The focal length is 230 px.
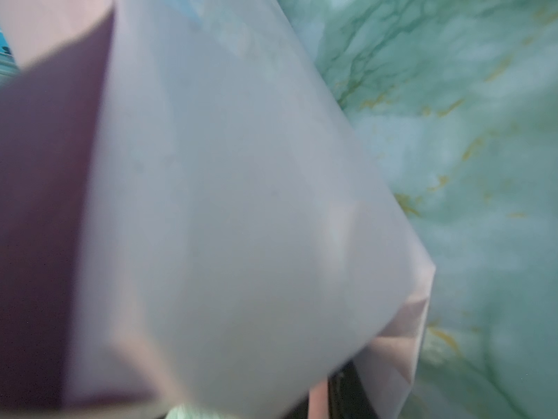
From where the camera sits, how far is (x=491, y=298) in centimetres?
5.8

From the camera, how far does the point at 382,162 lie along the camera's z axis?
8.7 centimetres

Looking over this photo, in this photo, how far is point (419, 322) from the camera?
0.072m

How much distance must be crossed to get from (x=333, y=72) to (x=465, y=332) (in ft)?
0.359

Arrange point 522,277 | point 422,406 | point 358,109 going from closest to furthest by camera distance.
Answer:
point 522,277, point 422,406, point 358,109

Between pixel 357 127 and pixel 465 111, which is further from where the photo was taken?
pixel 357 127

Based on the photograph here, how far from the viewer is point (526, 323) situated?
0.170ft

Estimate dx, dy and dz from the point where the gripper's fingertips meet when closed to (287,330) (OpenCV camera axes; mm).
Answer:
(-12, -14, -22)

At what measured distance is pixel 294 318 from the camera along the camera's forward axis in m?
0.074

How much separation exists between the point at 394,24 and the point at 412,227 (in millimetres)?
73

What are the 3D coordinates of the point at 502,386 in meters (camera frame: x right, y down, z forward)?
(0.060, 0.045, 0.056)

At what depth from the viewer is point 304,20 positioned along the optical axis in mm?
125

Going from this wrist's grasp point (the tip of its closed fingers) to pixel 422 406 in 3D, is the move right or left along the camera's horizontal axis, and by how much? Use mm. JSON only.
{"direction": "right", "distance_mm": 33}

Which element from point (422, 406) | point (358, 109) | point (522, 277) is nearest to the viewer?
point (522, 277)

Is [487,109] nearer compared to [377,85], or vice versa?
[487,109]

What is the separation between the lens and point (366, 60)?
0.306 feet

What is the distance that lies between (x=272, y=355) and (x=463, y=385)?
0.058 metres

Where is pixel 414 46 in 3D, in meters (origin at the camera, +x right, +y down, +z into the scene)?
(0.049, -0.055, 0.077)

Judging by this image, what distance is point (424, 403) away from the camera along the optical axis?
72mm

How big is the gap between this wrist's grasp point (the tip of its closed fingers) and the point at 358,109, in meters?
0.091

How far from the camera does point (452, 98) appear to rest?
0.067 m

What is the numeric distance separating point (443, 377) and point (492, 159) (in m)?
0.064

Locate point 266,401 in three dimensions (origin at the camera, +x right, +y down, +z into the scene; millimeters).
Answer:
(-2, 46, 62)

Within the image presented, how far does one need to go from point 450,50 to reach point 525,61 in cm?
2.1

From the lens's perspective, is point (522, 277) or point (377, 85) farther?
point (377, 85)
